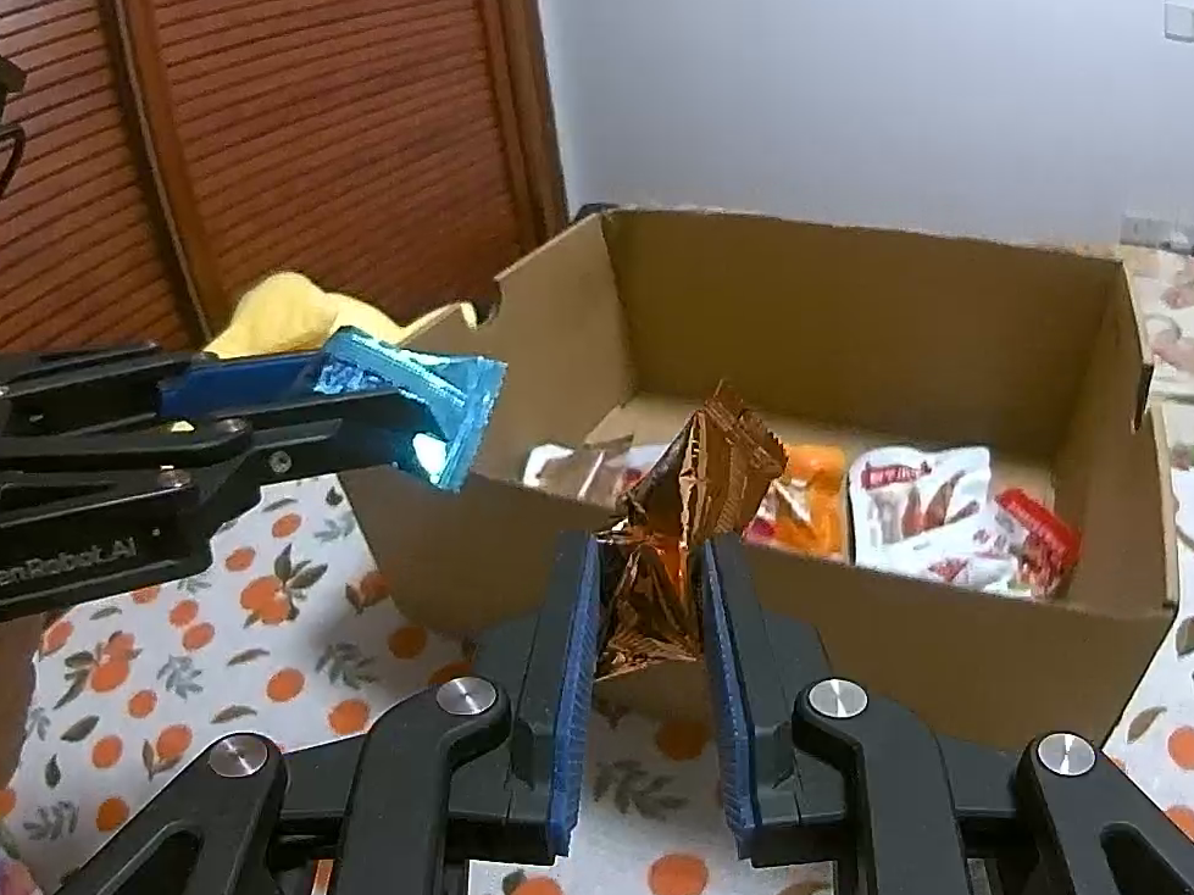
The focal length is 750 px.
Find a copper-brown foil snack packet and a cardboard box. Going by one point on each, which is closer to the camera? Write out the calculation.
Copper-brown foil snack packet: at (715, 472), depth ~ 13.3 cm
Cardboard box: at (857, 339), depth ~ 41.1 cm
Depths: 13.3 < 41.1
Closer to the camera: copper-brown foil snack packet
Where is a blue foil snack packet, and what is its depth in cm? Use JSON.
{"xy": [457, 389], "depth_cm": 18.9}
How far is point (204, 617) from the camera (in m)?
0.34
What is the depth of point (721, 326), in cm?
45.1
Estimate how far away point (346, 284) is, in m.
1.06
